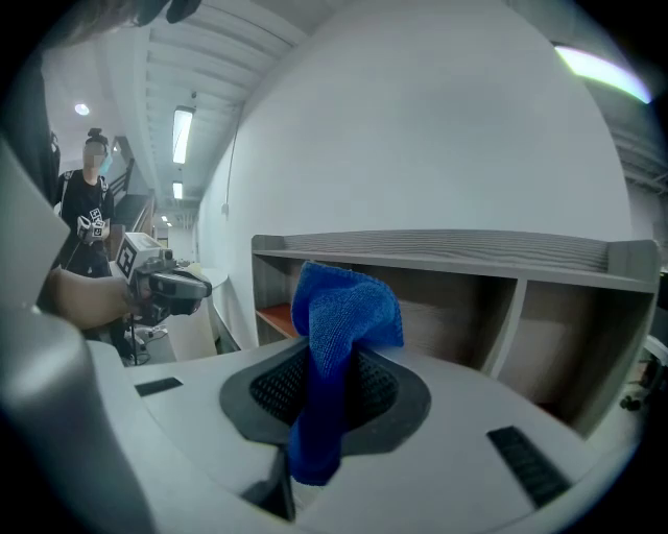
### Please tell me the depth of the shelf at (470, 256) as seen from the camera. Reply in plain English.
Estimated at 22.1 centimetres.

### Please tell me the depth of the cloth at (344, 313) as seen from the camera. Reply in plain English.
Estimated at 9.4 centimetres.

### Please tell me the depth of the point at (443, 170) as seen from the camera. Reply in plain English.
Estimated at 24.3 centimetres.

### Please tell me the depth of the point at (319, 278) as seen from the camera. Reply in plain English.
Estimated at 11.3 centimetres.

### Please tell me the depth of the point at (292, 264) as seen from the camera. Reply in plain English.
Estimated at 57.7 centimetres.

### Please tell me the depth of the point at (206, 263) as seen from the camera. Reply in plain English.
Estimated at 212.9 centimetres.

